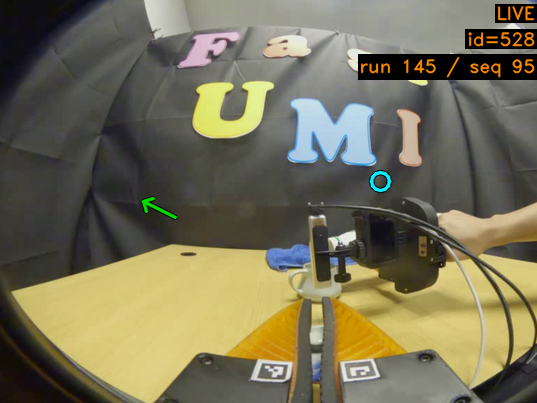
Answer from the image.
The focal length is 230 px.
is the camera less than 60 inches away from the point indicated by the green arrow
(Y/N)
Y.

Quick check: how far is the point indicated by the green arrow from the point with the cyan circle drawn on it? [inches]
40.9

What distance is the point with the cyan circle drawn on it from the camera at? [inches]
33.6

